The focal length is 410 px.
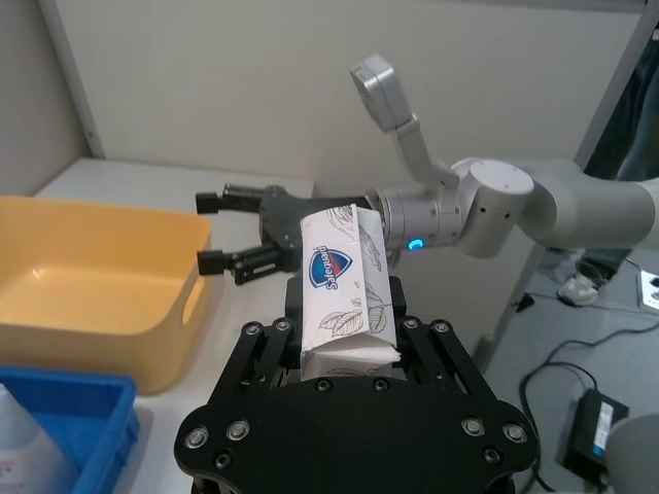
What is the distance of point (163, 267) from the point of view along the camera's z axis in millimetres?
557

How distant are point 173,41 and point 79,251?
1.410ft

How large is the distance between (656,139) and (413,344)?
5.964 ft

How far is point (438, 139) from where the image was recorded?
82.9 centimetres

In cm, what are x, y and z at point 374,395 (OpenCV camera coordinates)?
(1.3, 4.3, 11.7)

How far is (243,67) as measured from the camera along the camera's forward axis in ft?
2.477

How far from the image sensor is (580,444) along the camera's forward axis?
1260 mm

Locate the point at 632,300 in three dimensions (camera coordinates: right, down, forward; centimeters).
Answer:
(153.2, 26.3, 202.0)

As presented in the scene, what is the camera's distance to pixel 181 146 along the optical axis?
86.8 cm

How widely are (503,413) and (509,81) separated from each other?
2.567ft

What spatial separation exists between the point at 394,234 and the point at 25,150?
732 mm

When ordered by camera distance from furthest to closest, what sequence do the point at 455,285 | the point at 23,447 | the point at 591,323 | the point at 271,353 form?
the point at 591,323, the point at 455,285, the point at 23,447, the point at 271,353

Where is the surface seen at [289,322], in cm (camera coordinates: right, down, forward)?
(-1.5, 2.9, 15.7)

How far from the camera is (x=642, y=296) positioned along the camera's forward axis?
2035 mm

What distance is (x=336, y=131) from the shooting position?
82.7 centimetres

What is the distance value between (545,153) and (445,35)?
332 millimetres

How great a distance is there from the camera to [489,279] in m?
1.071

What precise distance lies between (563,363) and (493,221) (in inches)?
62.75

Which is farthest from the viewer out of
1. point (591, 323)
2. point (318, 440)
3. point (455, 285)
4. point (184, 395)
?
point (591, 323)

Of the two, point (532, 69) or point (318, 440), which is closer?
point (318, 440)

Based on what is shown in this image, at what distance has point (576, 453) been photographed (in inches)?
49.02

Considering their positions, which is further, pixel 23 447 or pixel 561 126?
pixel 561 126

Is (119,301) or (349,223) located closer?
(349,223)
